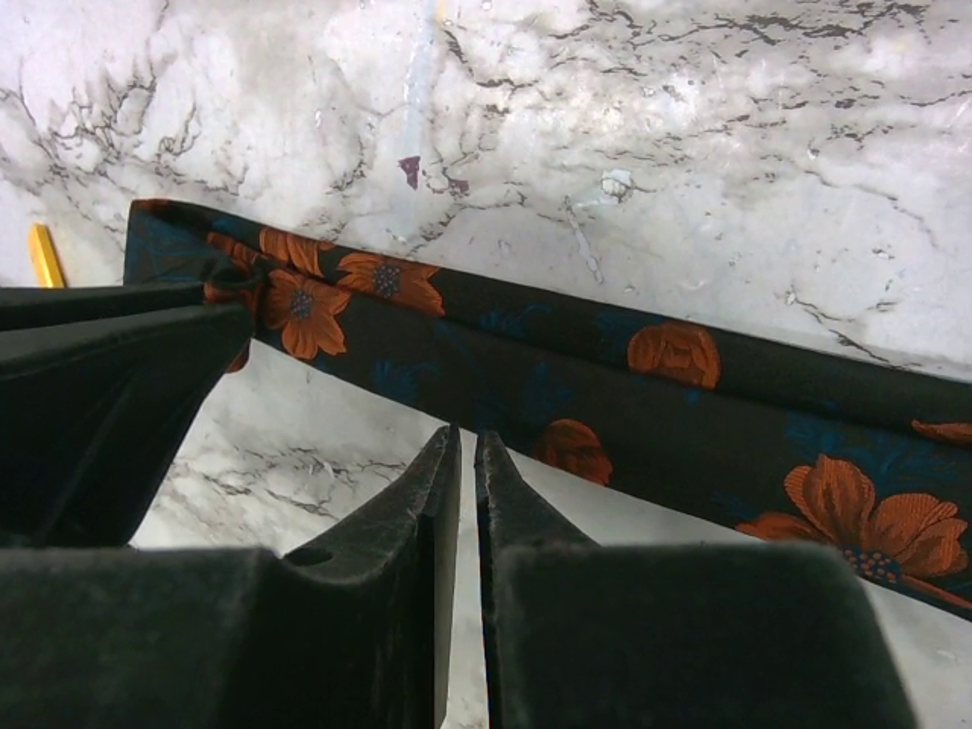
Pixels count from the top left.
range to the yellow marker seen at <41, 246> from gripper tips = 24.8 centimetres
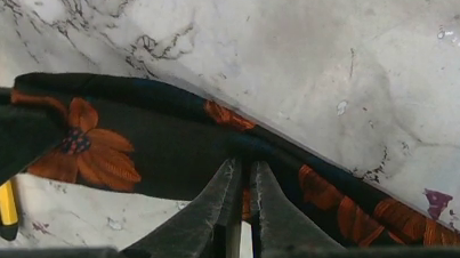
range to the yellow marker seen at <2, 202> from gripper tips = 15.2 centimetres
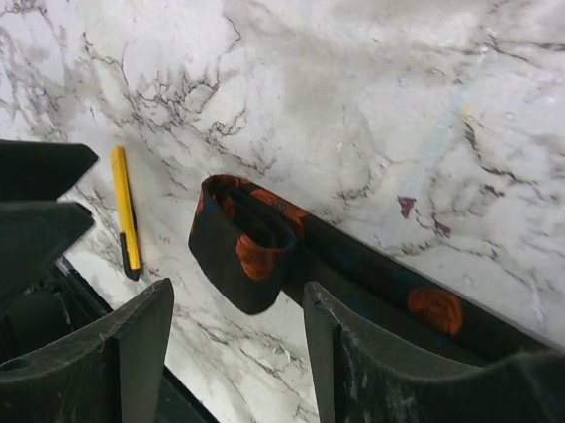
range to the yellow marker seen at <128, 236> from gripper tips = 17.1 centimetres
